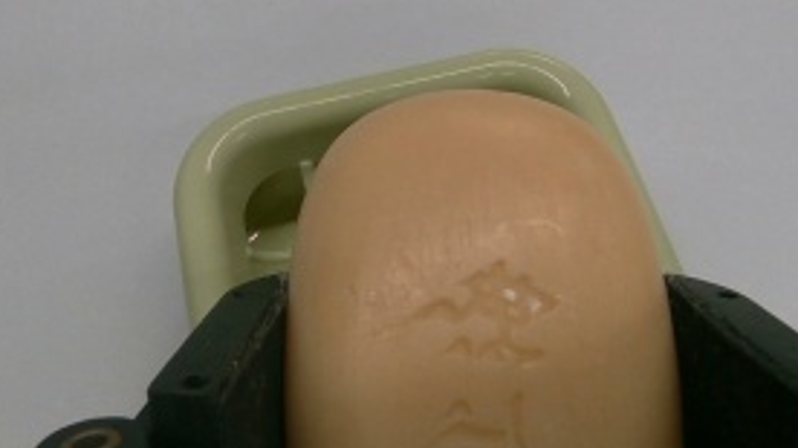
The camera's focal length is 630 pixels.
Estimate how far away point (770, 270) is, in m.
0.145
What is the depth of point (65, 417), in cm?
13.2
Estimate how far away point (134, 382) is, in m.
0.135
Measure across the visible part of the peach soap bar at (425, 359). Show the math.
Physical size ~ 5.1 cm
Opposite edges: (287, 359), (672, 359)
Size in pixels = 672 - 287 = 385 px
